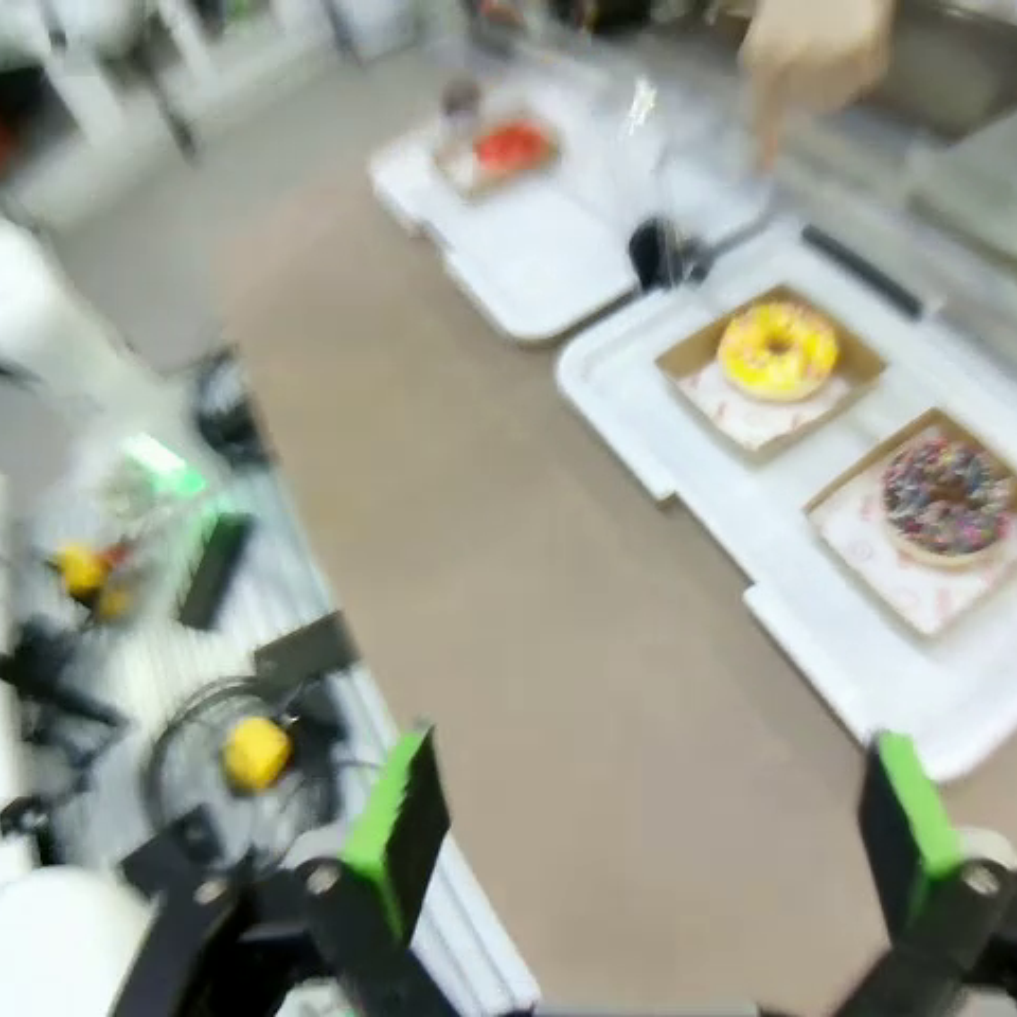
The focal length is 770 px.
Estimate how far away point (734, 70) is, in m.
2.505
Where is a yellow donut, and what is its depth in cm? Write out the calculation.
Position in the image: (776, 350)
Endpoints: (725, 326), (830, 379)
Apparent size = sqrt((830 - 725)**2 + (379 - 326)**2) = 118 px
Real size ~ 9.5 cm
Distance = focal length * real size / apparent size = 770 * 9.5 / 118 = 62.0 cm
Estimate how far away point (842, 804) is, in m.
0.447
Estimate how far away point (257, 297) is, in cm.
83.5
